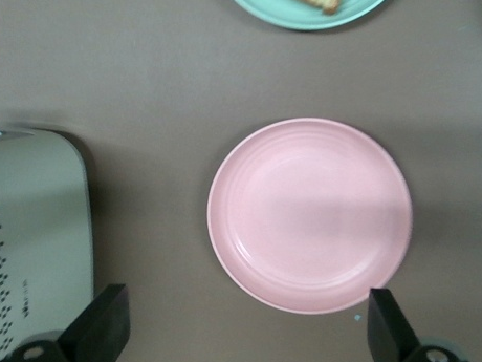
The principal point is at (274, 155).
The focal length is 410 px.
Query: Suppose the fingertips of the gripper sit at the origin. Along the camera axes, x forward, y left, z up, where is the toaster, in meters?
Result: (0.152, 0.194, 0.006)
